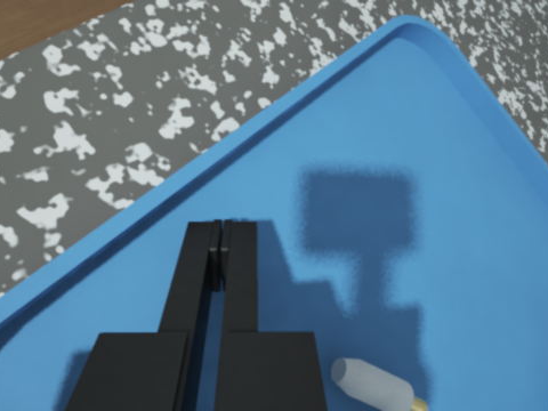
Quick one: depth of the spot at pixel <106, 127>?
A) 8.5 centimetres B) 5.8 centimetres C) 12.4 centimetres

C

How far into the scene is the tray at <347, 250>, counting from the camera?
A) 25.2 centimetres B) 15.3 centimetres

B

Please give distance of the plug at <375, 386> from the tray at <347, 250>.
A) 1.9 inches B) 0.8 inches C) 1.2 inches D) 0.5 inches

A

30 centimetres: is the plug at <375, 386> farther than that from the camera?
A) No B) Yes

A

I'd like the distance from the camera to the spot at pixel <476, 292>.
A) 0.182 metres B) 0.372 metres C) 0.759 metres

A

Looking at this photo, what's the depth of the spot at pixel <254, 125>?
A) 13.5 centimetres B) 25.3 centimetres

A

